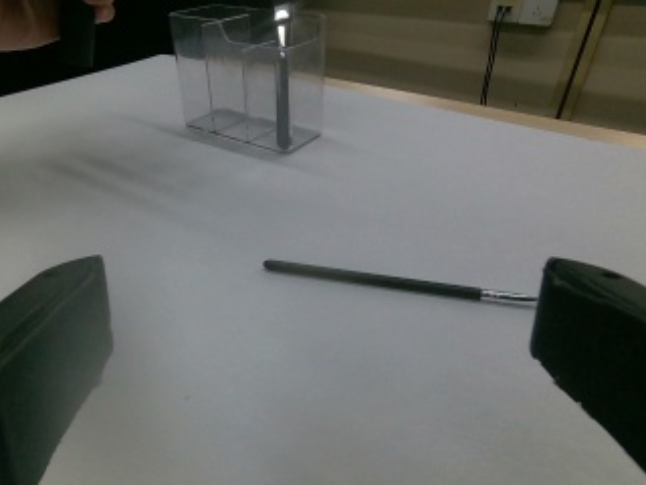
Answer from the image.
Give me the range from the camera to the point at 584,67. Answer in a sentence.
The depth of the point at 584,67 is 132.3 centimetres.
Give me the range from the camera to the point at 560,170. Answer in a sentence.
The depth of the point at 560,170 is 35.6 centimetres.
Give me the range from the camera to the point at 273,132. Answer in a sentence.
The depth of the point at 273,132 is 36.4 centimetres.
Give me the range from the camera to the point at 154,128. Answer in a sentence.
The depth of the point at 154,128 is 41.5 centimetres.
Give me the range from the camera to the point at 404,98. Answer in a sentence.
The depth of the point at 404,98 is 56.4 centimetres.
